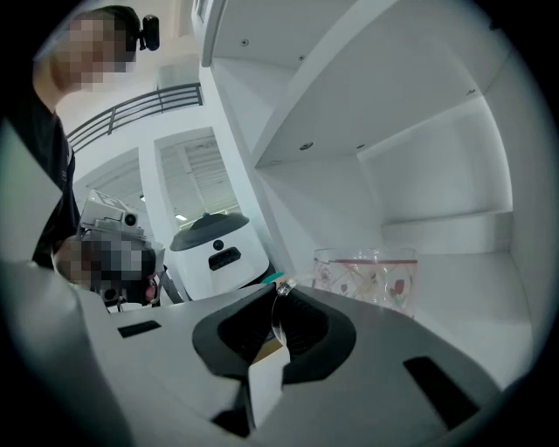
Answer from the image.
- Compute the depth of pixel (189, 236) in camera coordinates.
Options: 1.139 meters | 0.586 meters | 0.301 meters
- 0.586 meters
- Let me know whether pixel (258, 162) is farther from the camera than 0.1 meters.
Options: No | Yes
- Yes
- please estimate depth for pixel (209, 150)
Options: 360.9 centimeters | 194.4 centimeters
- 194.4 centimeters
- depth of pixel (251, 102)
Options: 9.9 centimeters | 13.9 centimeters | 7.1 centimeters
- 13.9 centimeters
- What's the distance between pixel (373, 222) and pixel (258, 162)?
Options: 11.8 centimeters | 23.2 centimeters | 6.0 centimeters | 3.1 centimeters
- 23.2 centimeters
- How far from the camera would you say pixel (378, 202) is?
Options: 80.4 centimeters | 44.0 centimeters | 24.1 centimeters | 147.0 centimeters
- 24.1 centimeters
